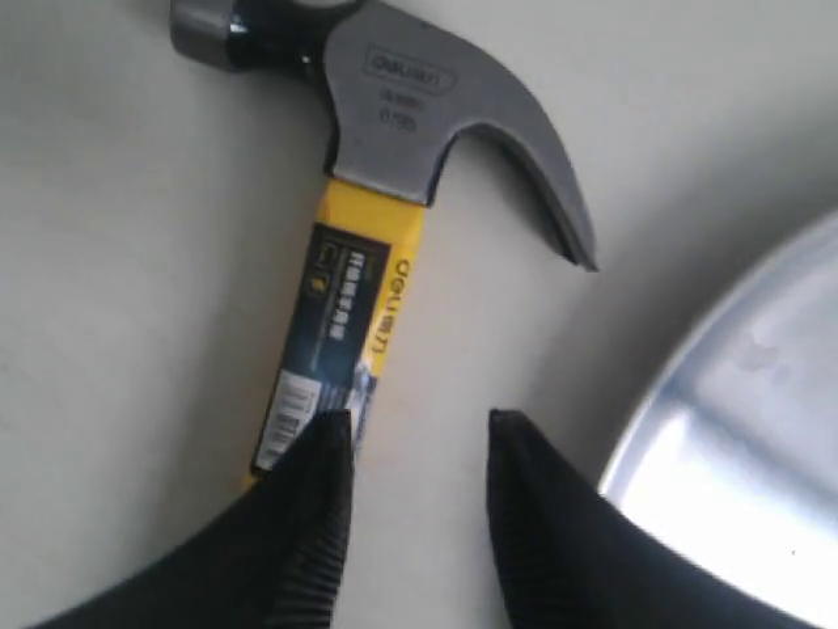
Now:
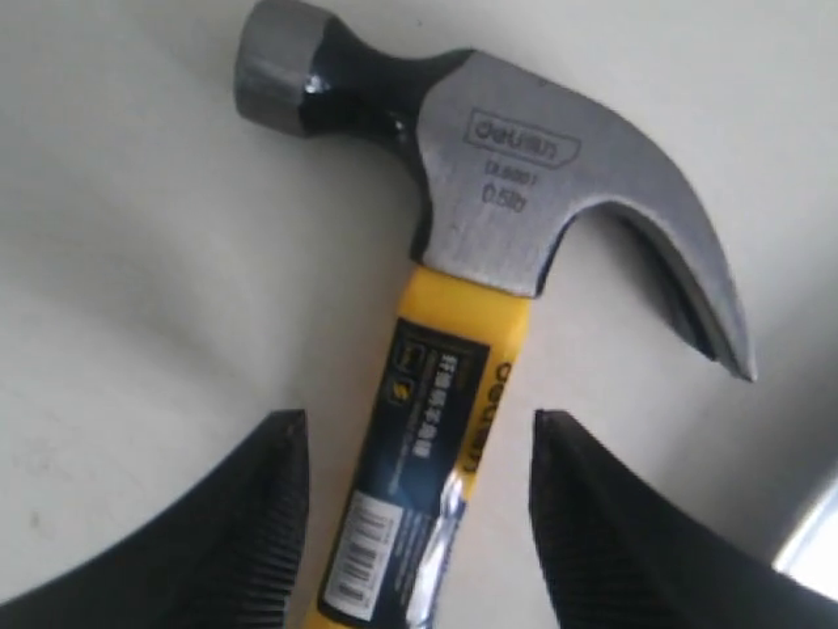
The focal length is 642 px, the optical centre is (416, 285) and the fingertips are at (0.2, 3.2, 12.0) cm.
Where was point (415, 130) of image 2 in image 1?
[322, 63]
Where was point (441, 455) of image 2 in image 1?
[353, 337]
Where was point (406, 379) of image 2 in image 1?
[322, 274]
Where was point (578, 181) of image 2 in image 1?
[456, 106]
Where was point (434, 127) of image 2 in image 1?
[337, 60]
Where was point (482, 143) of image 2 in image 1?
[378, 74]
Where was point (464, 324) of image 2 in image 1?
[369, 226]
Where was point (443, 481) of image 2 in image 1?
[355, 359]
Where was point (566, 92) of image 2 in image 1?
[443, 33]
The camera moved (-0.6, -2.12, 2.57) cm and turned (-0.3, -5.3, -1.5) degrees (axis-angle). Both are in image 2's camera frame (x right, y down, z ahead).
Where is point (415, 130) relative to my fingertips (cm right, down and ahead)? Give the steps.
In image 1: (322, 63)
Lens distortion: small
Without the rotation = (322, 63) rotated by (0.3, 5.3, 1.5) degrees = (388, 60)
Parallax in y = 60 - 130 = -70 px
Pixels from centre = 60 - 285 = -225 px
Depth = (focal length * move down - pixels from centre * move ahead) / parallax = (642 * (-2.12) - (-225) * 2.57) / (-70) = (-1361.04 - (-578.25)) / (-70) = -782.79 / (-70) = 11.2 cm
Right of the camera = (x - centre x) * depth / focal length = (415 - 416) * 11.2 / 642 = 0.0 cm
Down from the camera = (y - centre y) * depth / focal length = (130 - 285) * 11.2 / 642 = -2.7 cm
Offset = (right, down, depth) - fingertips = (0.0, -2.7, 11.2) - (0.2, 3.2, 12.0) = (-0.2, -5.9, -0.8) cm
Between the fingers? no
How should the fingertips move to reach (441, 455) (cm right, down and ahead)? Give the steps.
In image 1: (353, 337)
Lens distortion: small
Without the rotation = (353, 337) rotated by (0.3, 5.3, 1.5) degrees = (411, 332)
Parallax in y = 332 - 455 = -123 px
Pixels from centre = 332 - 285 = 47 px
Depth = (focal length * move down - pixels from centre * move ahead) / parallax = (642 * (-2.12) - 47 * 2.57) / (-123) = (-1361.04 - 120.79) / (-123) = -1481.83 / (-123) = 12.0 cm
Right of the camera = (x - centre x) * depth / focal length = (441 - 416) * 12.0 / 642 = 0.5 cm
Down from the camera = (y - centre y) * depth / focal length = (455 - 285) * 12.0 / 642 = 3.2 cm
Offset = (right, down, depth) - fingertips = (0.5, 3.2, 12.0) - (0.2, 3.2, 12.0) = (0.3, 0.0, 0.0) cm
Between the fingers? yes
